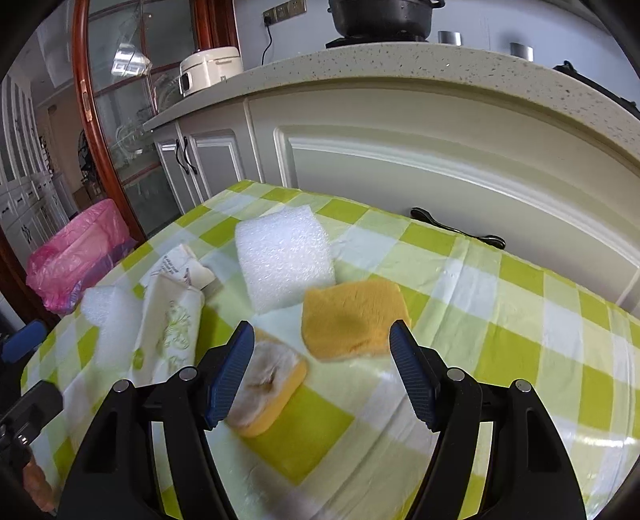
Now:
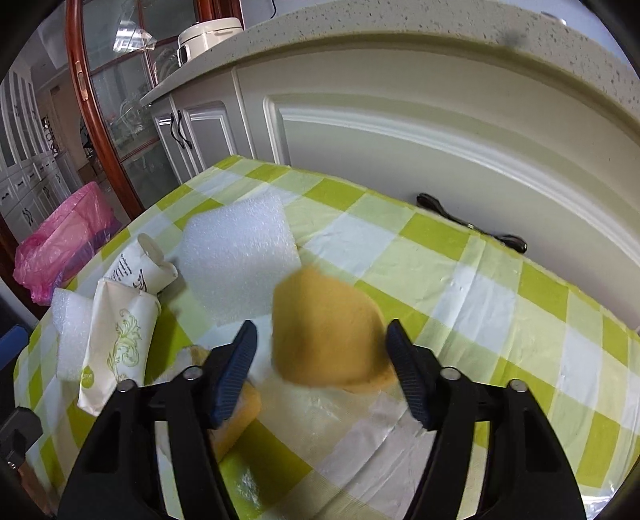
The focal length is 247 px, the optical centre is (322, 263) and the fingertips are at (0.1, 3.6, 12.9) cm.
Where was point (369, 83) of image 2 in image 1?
[369, 117]
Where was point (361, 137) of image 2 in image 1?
[362, 163]
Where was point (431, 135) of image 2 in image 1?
[419, 158]
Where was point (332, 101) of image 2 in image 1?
[337, 132]
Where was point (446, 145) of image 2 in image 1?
[431, 166]
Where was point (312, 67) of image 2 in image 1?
[320, 103]
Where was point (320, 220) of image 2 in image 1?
[334, 231]
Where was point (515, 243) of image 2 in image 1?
[494, 241]
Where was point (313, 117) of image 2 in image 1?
[320, 146]
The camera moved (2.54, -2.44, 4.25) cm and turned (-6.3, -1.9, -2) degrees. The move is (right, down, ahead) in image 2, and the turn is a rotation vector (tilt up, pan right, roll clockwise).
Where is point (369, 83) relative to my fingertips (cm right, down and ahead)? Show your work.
Same point in image 1: (369, 117)
Lens distortion: large, but it mostly cancels out here
With the camera's turn undone = (369, 117) rotated by (6.3, 1.9, 2) degrees = (387, 78)
Shift in x = 387 − 369 = 18 px
Pixels from centre = 387 − 322 = 65 px
Depth = (focal length × move right − pixels from centre × move ahead) / shift = (247 × 2.54 − 65 × 4.25) / 18 = (627.38 − 276.25) / 18 = 351.13 / 18 = 19.5 cm
Right of the camera ≈ 4.7 cm
Down from the camera ≈ -18.0 cm
From the fingertips = (right, down, depth) − fingertips = (4.7, -18.0, 19.5) − (0.1, 3.6, 12.9) = (4.6, -21.6, 6.6) cm
Would closing now pinch that exact spot? no
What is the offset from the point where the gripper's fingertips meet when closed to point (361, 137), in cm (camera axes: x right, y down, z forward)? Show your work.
Same point in image 1: (362, 163)
Lens distortion: large, but it mostly cancels out here
With the camera's turn undone = (362, 163) rotated by (6.3, 1.9, 2) degrees = (377, 131)
Shift in x = 377 − 361 = 16 px
Pixels from centre = 377 − 322 = 55 px
Depth = (focal length × move right − pixels from centre × move ahead) / shift = (247 × 2.54 − 55 × 4.25) / 16 = (627.38 − 233.75) / 16 = 393.63 / 16 = 24.6 cm
Right of the camera ≈ 4.3 cm
Down from the camera ≈ -13.9 cm
From the fingertips = (right, down, depth) − fingertips = (4.3, -13.9, 24.6) − (0.1, 3.6, 12.9) = (4.2, -17.5, 11.7) cm
Would closing now pinch that exact spot? no
